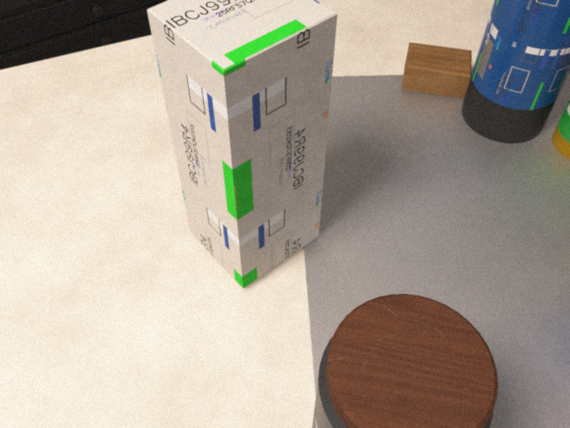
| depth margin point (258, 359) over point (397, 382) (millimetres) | 149 |
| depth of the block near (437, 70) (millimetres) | 558 |
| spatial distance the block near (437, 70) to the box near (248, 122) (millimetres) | 297 |
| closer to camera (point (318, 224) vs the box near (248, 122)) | box near (248, 122) |
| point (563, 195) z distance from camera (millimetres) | 501 |
